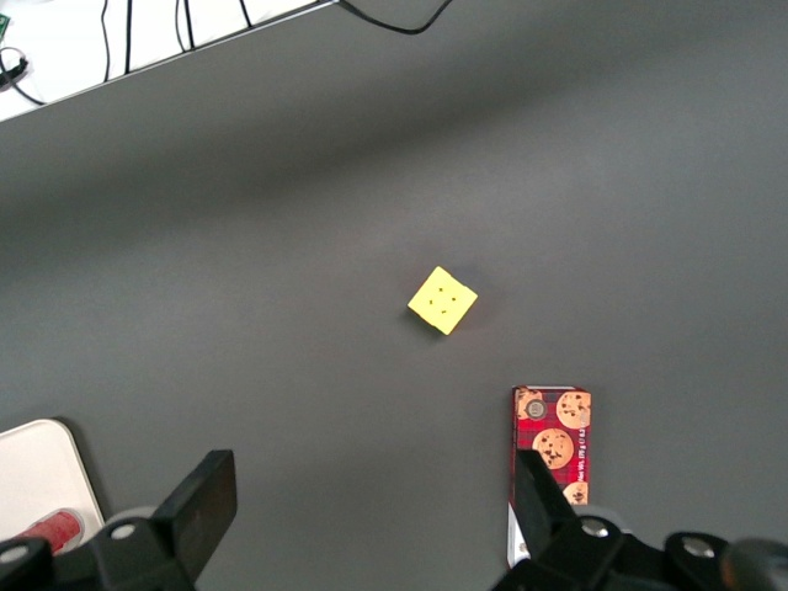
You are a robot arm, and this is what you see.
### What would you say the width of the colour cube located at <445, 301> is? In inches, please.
~2.3in

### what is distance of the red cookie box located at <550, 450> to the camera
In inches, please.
~21.7in

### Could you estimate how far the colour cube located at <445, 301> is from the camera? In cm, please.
~53.6cm

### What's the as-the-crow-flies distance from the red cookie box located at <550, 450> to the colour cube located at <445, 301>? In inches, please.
~8.5in

